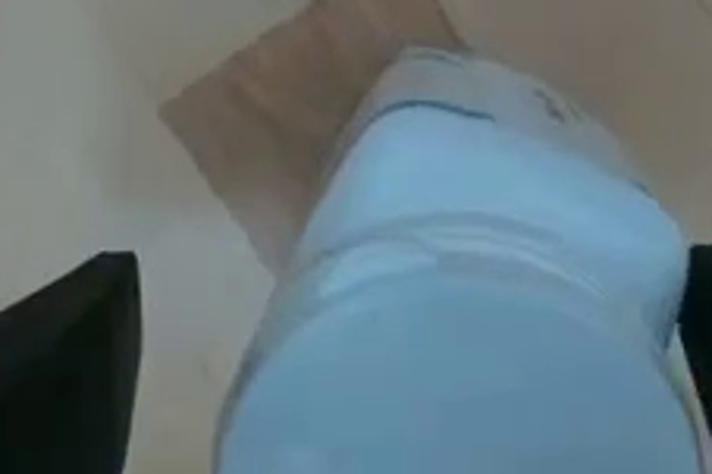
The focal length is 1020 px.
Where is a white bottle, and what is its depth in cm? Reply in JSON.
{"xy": [465, 469], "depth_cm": 8.0}
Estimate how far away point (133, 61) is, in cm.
16.1
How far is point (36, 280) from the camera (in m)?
0.171
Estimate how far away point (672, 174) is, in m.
0.156
